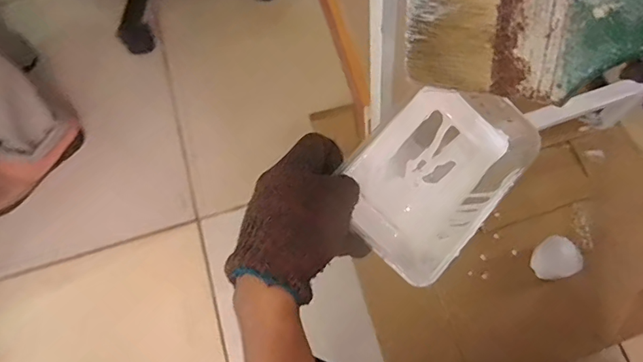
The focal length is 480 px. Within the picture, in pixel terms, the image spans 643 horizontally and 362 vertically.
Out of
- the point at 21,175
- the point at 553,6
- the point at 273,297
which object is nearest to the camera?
the point at 553,6

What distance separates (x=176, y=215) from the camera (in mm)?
1296

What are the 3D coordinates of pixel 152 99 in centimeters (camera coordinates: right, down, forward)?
(-40.9, -20.1, 124.0)

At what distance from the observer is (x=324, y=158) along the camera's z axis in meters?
0.367

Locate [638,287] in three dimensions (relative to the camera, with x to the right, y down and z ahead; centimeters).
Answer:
(53.0, 17.7, 74.9)

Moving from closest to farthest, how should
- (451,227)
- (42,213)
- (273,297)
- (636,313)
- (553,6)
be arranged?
(553,6), (273,297), (451,227), (636,313), (42,213)

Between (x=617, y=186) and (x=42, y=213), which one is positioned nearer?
(x=617, y=186)

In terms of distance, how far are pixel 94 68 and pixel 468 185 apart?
103.2 cm

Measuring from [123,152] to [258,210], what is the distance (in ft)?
3.287

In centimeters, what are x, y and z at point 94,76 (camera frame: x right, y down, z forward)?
(-51.8, -24.4, 118.4)

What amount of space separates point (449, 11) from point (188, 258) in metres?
0.722

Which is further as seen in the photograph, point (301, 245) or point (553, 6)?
point (301, 245)

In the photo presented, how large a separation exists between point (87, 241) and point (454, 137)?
3.311 ft

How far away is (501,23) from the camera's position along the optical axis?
0.855 ft

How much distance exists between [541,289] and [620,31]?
643mm

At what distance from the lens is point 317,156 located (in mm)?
364

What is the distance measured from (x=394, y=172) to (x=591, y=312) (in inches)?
22.07

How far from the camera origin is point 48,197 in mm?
1133

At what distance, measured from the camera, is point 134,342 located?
2.832 feet

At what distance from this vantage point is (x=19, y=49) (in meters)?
0.961

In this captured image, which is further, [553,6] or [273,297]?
[273,297]

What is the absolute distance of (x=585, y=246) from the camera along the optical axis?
781mm

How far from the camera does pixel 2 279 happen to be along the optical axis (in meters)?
0.880
